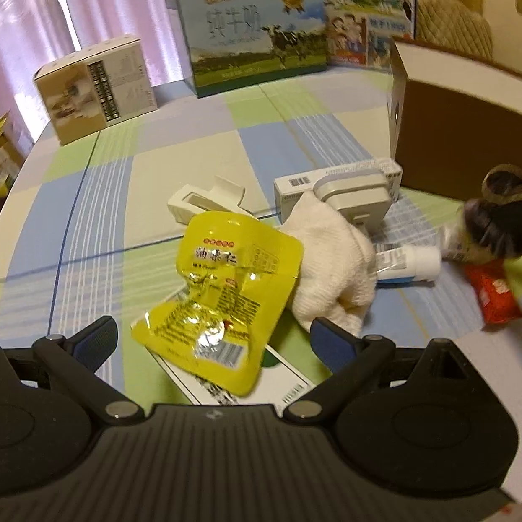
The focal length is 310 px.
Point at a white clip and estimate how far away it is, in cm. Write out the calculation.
Pixel: (205, 197)
Opposite edges: (167, 205), (243, 195)
Apparent span = √((243 − 167)² + (205 − 195)²) = 77 px
True span ≈ 7.0 cm
Distance from the camera = focal length × true span ÷ apparent span = 310 × 7.0 ÷ 77 = 28.2 cm
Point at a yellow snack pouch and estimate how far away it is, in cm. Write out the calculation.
Pixel: (222, 295)
Opposite edges: (178, 272), (276, 323)
Apparent span = √((276 − 178)² + (323 − 272)²) = 110 px
True span ≈ 7.0 cm
Distance from the camera = focal length × true span ÷ apparent span = 310 × 7.0 ÷ 110 = 19.7 cm
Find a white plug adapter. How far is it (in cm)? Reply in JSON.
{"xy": [353, 195], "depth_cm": 21.7}
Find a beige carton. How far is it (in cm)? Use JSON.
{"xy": [96, 86], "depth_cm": 43.2}
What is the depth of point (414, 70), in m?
0.361
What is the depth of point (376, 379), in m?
0.074
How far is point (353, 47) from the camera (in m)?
0.510
